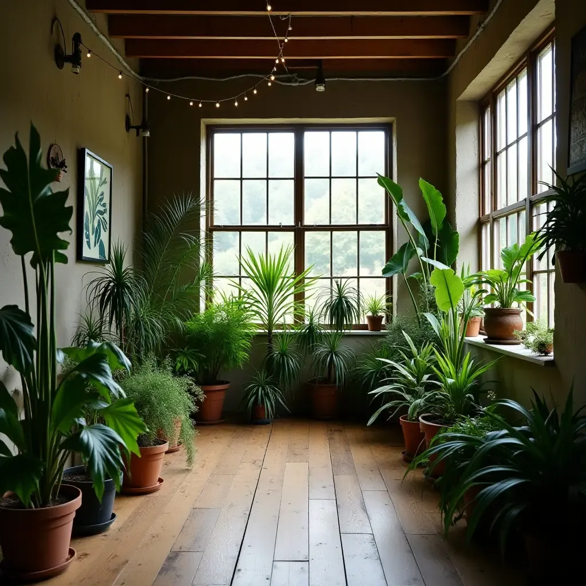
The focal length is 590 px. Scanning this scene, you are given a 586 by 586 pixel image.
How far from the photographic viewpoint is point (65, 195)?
8.06 ft

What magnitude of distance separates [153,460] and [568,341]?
244 centimetres

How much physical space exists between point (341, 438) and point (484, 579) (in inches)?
96.3

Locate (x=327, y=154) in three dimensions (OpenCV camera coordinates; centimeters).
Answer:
(34, -140, 593)

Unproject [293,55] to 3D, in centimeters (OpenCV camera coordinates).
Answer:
(1, -211, 521)

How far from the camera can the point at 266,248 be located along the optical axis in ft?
19.3

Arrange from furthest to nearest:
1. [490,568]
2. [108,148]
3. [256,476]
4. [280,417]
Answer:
1. [280,417]
2. [108,148]
3. [256,476]
4. [490,568]

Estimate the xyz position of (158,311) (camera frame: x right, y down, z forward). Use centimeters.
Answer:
(-113, 15, 492)

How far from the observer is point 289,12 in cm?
434

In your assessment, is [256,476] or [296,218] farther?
[296,218]

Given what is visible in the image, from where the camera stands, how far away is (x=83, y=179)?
13.5ft

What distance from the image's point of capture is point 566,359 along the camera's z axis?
3.05 meters

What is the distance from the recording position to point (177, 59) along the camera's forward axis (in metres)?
5.70

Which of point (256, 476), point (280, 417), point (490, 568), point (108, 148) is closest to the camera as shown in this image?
point (490, 568)

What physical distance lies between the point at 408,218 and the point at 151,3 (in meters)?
2.51

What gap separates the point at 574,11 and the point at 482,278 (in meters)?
2.08

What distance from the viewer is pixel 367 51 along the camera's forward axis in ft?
17.1

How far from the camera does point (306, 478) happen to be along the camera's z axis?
379cm

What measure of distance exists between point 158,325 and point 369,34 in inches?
113

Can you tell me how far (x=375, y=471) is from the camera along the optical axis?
12.9 ft

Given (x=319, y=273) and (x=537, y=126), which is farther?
(x=319, y=273)

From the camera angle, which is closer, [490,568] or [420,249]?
[490,568]

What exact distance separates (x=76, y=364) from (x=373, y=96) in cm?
384
